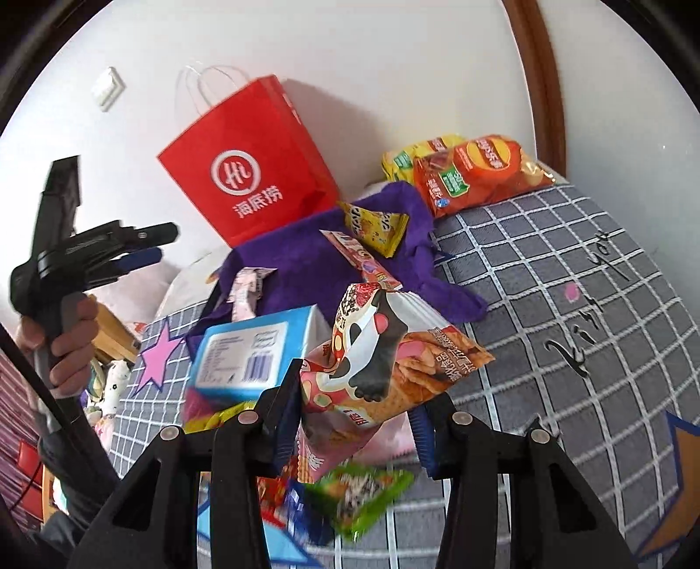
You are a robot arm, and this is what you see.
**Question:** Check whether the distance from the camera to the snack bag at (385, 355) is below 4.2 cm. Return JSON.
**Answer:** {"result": false}

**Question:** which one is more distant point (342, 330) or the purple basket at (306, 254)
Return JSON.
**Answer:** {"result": "purple basket at (306, 254)"}

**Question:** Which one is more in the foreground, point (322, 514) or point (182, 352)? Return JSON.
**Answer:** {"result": "point (322, 514)"}

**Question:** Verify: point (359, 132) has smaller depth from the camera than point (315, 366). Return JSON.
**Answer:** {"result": false}

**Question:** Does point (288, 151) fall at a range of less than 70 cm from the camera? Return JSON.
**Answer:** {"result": true}

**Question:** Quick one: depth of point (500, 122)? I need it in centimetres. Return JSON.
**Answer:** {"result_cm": 40.6}

